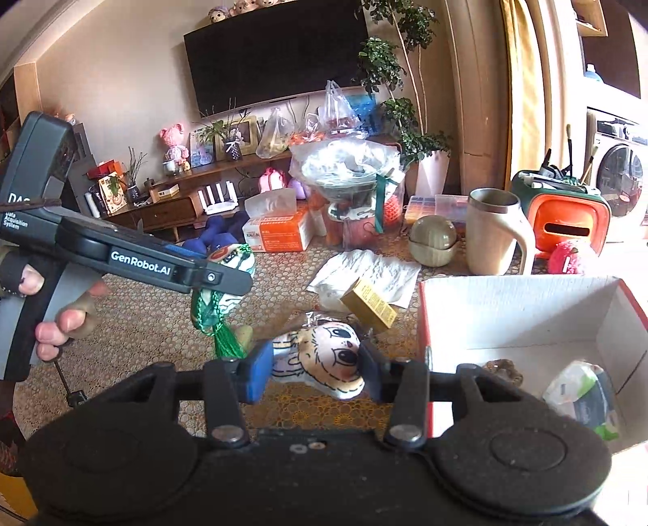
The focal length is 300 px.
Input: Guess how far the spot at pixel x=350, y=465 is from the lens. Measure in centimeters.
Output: ~4.8 cm.
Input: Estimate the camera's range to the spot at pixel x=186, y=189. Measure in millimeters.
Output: ~1947 mm.
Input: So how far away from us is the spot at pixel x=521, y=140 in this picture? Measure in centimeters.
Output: ~114.0 cm.
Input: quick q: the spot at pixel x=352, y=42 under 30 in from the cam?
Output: No.
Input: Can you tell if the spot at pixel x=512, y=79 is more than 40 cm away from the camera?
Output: Yes.
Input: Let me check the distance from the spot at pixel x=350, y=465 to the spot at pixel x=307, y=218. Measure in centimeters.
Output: ~60.1 cm.
